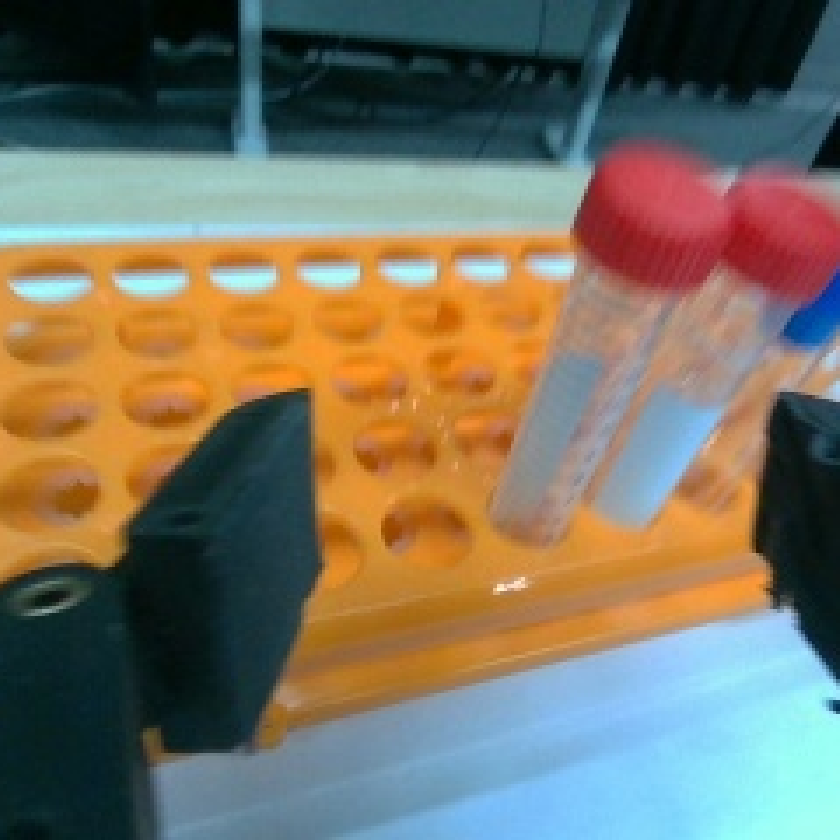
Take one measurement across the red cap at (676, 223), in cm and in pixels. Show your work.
Physical span: about 2.0 cm
Endpoints: (591, 189), (727, 244)
Apparent span = sqrt((727 - 591)^2 + (244 - 189)^2) = 147 px
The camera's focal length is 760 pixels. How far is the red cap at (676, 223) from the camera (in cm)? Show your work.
Distance from the camera = focal length * physical span / apparent span = 760 * 2.0 / 147 = 10.3 cm
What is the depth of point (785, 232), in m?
0.111
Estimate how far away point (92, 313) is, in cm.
17.8
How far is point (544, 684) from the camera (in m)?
0.186
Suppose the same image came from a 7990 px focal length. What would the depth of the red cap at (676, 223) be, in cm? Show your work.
Distance from the camera = focal length * physical span / apparent span = 7990 * 2.0 / 147 = 108.7 cm
